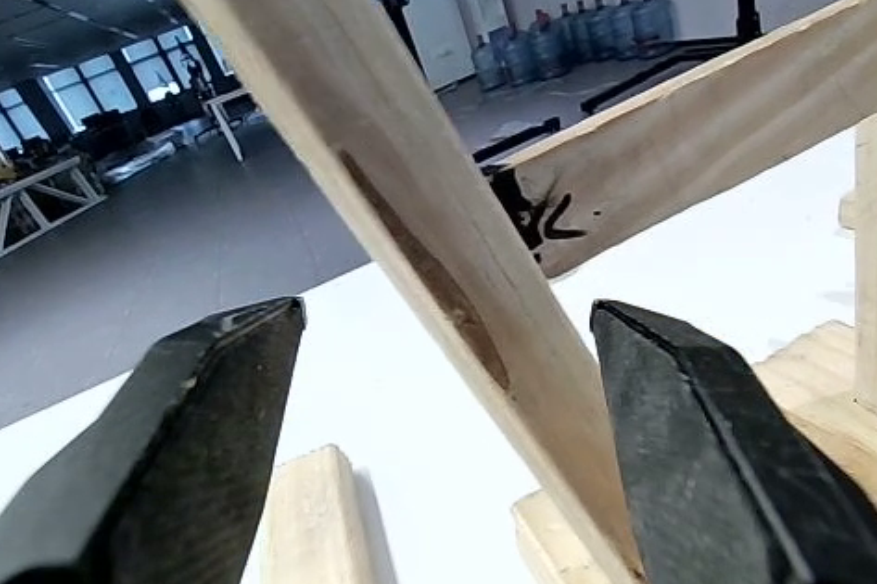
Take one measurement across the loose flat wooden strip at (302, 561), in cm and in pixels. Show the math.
Real size: about 4.1 cm
Edges: (262, 563), (371, 559)
Size in the image = sqrt((371 - 262)^2 + (563 - 559)^2) = 109 px
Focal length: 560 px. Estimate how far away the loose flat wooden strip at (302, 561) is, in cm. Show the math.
Depth = focal length * real size / size in the image = 560 * 4.1 / 109 = 21.1 cm
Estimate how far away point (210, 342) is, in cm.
7.3
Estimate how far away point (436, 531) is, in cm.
22.4
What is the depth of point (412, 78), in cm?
9.2
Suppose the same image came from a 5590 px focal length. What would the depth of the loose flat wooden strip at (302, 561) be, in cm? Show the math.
Depth = focal length * real size / size in the image = 5590 * 4.1 / 109 = 210.3 cm
